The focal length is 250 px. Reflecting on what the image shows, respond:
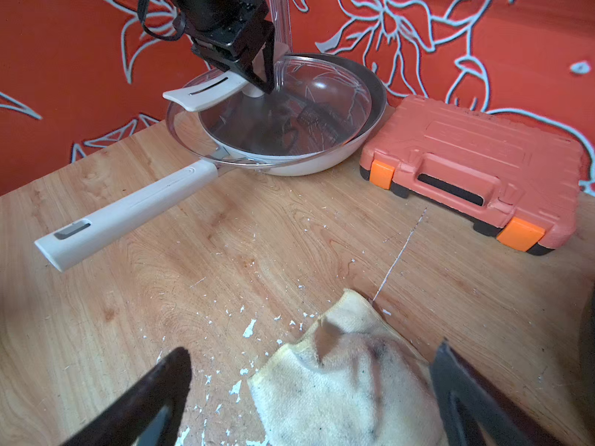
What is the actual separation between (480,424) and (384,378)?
189 millimetres

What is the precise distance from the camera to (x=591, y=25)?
0.29 meters

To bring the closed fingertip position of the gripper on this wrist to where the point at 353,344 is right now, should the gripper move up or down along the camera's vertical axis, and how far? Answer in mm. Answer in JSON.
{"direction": "down", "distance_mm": 57}

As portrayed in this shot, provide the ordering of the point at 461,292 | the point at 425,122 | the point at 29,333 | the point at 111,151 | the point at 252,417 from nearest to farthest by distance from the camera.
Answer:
the point at 252,417
the point at 461,292
the point at 29,333
the point at 425,122
the point at 111,151

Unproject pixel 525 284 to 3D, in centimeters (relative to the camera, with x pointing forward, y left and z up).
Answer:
(28.7, -27.8, -7.0)

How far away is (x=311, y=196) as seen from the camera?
1.320 feet

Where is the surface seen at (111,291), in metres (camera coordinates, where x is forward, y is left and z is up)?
(0.338, 0.238, -0.082)

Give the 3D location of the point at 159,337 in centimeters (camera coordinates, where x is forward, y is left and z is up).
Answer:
(29.9, 15.6, -12.1)

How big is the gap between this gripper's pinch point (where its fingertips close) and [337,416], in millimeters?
171

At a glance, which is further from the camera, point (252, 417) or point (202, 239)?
point (202, 239)

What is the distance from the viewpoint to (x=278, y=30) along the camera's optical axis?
0.67 m

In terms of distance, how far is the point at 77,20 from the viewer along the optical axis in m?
0.45

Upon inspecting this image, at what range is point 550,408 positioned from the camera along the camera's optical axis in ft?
0.73

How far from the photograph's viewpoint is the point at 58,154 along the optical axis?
0.53 m

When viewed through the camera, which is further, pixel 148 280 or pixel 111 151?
pixel 111 151

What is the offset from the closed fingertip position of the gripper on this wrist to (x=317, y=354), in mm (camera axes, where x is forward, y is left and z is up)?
(122, -11, -57)

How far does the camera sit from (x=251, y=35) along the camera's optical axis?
0.28 m

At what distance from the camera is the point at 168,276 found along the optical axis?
344 mm

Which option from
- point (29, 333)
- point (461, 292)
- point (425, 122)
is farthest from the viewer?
point (425, 122)

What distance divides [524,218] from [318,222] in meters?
0.26

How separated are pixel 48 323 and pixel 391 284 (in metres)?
0.42

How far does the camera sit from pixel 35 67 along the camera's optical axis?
1.470 ft

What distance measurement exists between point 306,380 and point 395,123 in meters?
0.37

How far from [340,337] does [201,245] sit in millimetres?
226

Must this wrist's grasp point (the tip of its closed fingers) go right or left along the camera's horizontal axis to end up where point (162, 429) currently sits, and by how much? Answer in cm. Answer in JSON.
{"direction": "left", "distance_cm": 4.8}

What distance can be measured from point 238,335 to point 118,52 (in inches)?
22.01

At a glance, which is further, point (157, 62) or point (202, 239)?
point (157, 62)
